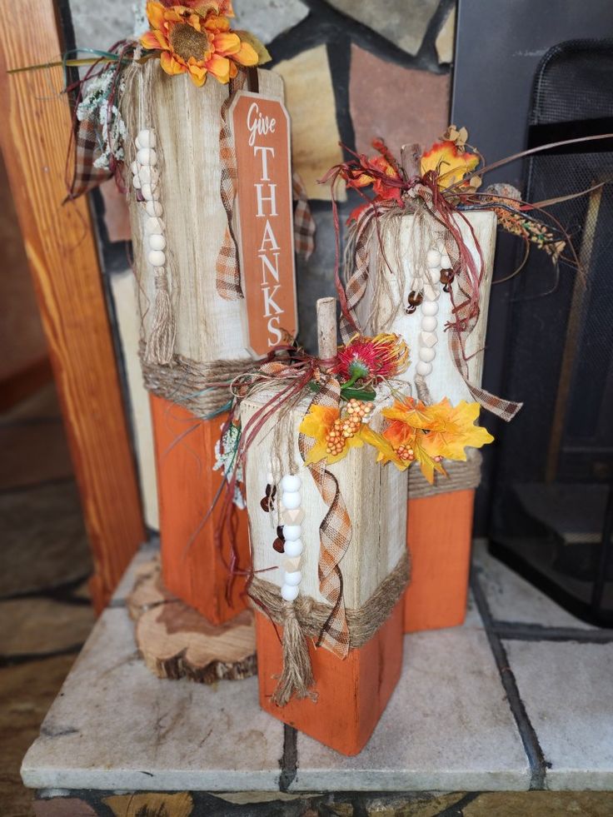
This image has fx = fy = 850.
From where this photo was taken, how far away is the orange wooden sign tag at pixel [265, 221]?
Around 68.1 cm.

what is distance of the white wooden bead garland at pixel [155, 246] to the camera
About 66.1 cm.

Camera-wise, the short wooden pumpkin block at pixel [359, 569] or the surface at [528, 471], which is closer?
That's the short wooden pumpkin block at pixel [359, 569].

What is the depth value of the checkered fabric ribbon at pixel [331, 536]?
Around 59.2 cm.

How far does the camera sit from the tall wooden pumpkin block at pixel [193, 314]?
67.3 cm.

